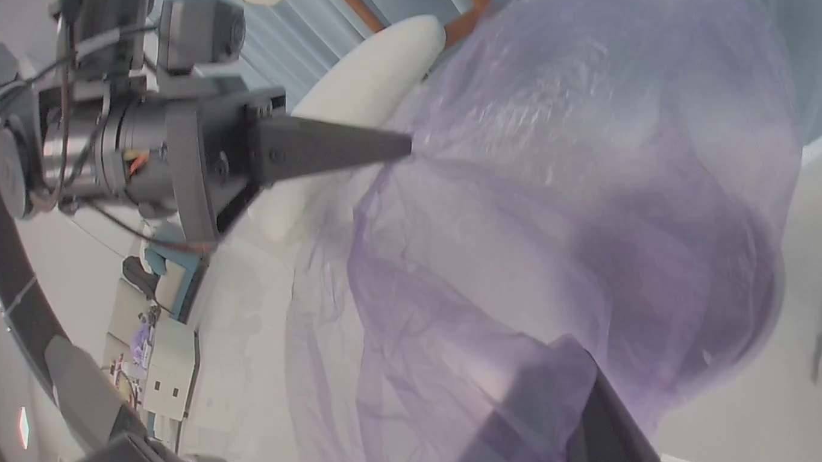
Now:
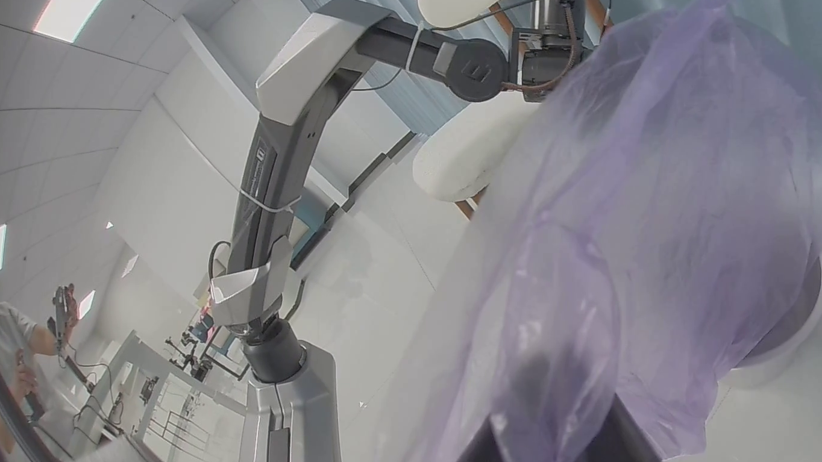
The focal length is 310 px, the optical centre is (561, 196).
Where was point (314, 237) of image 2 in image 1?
[194, 279]
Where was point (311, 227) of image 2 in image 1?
[188, 269]
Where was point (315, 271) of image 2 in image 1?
[206, 317]
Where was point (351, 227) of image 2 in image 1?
[230, 256]
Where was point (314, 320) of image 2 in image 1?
[220, 372]
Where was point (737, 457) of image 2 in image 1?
[697, 438]
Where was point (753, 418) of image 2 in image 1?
[704, 395]
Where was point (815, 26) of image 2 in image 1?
out of view
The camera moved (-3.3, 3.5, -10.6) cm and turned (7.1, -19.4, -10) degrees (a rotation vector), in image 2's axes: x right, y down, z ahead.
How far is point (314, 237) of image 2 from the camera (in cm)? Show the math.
Match in image 1: (194, 279)
Lens distortion: too large to triangulate
Estimated depth ≈ 252.5 cm
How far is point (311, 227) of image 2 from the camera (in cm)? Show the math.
Match in image 1: (188, 269)
Lens distortion: too large to triangulate
Estimated depth ≈ 246.5 cm
